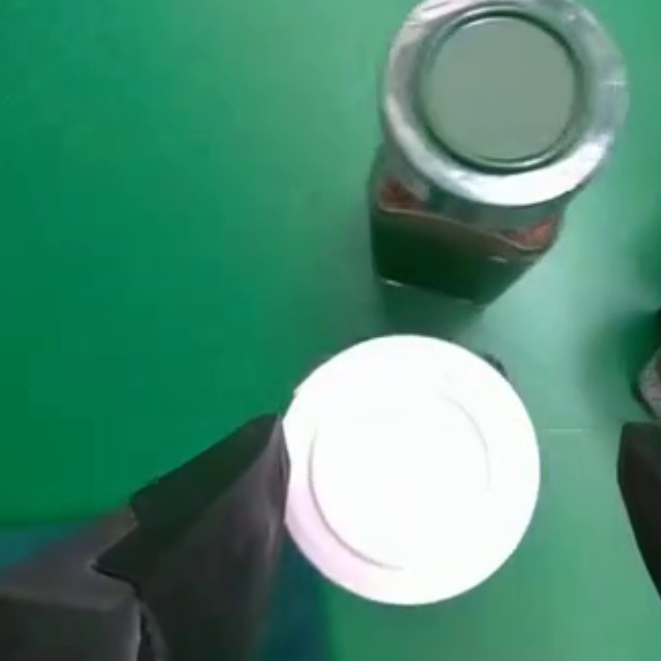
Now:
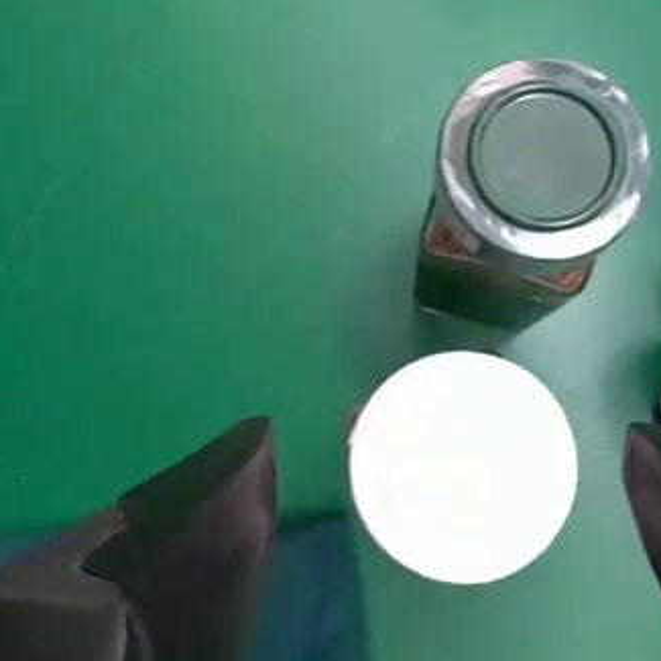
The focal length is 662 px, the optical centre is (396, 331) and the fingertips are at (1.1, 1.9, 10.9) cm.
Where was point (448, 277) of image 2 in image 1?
[402, 238]
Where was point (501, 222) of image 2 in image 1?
[454, 165]
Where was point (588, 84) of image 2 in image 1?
[551, 5]
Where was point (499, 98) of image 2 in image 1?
[449, 22]
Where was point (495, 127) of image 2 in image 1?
[445, 56]
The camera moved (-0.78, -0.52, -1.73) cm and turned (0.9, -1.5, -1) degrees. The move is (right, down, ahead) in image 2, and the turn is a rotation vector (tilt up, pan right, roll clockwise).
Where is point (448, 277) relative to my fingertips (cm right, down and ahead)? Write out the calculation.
Match in image 1: (402, 238)
Lens distortion: small
With the camera's turn undone = (402, 238) rotated by (-0.9, 1.5, 1) degrees = (421, 249)
Shift in y = 249 - 277 = -28 px
Pixels from centre = 249 - 331 = -82 px
Depth = (focal length × move down - pixels from centre × move ahead) / shift = (662 × (-0.52) - (-82) × (-1.73)) / (-28) = (-344.24 - 141.86) / (-28) = -486.1 / (-28) = 17.4 cm
Right of the camera = (x - centre x) × depth / focal length = (448 - 396) × 17.4 / 662 = 1.4 cm
Down from the camera = (y - centre y) × depth / focal length = (277 - 331) × 17.4 / 662 = -1.4 cm
Offset = (right, down, depth) - fingertips = (1.4, -1.4, 17.4) - (1.1, 1.9, 10.9) = (0.3, -3.3, 6.5) cm
Between the fingers? no
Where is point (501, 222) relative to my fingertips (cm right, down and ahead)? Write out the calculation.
Match in image 1: (454, 165)
Lens distortion: small
With the camera's turn undone = (454, 165) rotated by (-0.9, 1.5, 1) degrees = (474, 177)
Shift in y = 177 - 222 = -45 px
Pixels from centre = 177 - 331 = -154 px
Depth = (focal length × move down - pixels from centre × move ahead) / shift = (662 × (-0.52) - (-154) × (-1.73)) / (-45) = (-344.24 - 266.42) / (-45) = -610.66 / (-45) = 13.6 cm
Right of the camera = (x - centre x) × depth / focal length = (501 - 396) × 13.6 / 662 = 2.2 cm
Down from the camera = (y - centre y) × depth / focal length = (222 - 331) × 13.6 / 662 = -2.2 cm
Offset = (right, down, depth) - fingertips = (2.2, -2.2, 13.6) - (1.1, 1.9, 10.9) = (1.1, -4.1, 2.7) cm
Between the fingers? no
